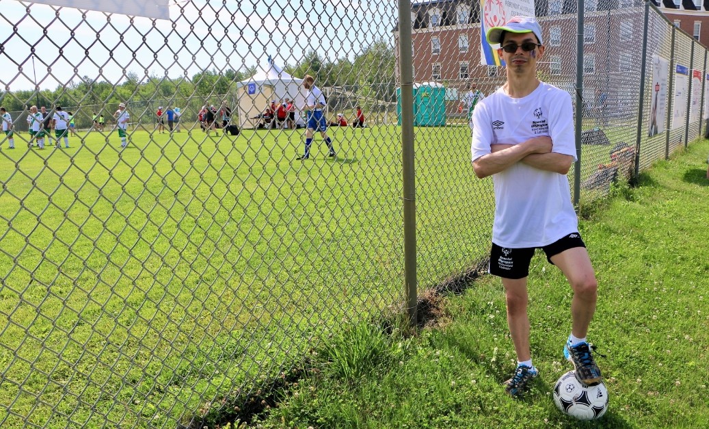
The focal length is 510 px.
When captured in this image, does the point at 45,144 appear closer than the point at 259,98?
No

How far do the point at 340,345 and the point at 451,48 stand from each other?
256cm

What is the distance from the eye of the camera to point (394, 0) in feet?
10.6

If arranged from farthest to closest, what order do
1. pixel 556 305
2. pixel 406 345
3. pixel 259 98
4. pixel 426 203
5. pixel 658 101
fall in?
pixel 658 101 > pixel 426 203 > pixel 556 305 > pixel 406 345 > pixel 259 98

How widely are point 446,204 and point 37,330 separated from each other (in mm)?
4900

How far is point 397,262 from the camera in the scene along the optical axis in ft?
13.8

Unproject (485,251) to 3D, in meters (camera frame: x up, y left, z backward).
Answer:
(-0.36, -1.28, -4.95)

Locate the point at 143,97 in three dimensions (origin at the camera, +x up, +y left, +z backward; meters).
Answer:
(0.47, 0.85, -2.04)

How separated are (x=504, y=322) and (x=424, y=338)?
0.64 m

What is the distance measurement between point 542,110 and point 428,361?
5.37 feet

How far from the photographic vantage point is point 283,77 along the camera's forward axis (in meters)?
2.69

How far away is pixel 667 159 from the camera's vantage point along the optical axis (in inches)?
425

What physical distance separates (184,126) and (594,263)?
12.6 feet

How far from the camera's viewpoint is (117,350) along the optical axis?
3.37 m

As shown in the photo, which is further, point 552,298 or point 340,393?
point 552,298

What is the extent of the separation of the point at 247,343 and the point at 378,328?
859mm

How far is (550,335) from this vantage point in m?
3.46

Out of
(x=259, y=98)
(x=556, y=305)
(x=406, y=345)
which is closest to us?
(x=259, y=98)

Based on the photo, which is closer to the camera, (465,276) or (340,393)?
(340,393)

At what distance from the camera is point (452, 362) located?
3.15m

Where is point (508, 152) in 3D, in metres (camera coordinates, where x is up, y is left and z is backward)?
(0.32, -0.79, -2.61)

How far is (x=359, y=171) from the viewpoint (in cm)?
905

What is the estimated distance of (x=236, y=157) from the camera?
12.2 metres
